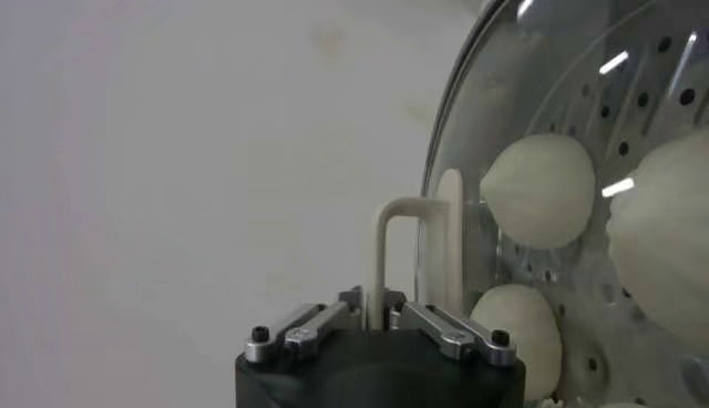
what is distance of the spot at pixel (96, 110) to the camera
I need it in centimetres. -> 59.1cm.
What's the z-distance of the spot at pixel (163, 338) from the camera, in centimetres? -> 47.1cm.
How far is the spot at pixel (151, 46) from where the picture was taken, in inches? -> 26.0in.
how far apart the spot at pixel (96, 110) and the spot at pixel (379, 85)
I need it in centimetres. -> 47.7cm.
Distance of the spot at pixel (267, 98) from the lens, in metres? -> 0.641m.
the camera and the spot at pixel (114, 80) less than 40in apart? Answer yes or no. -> Yes.
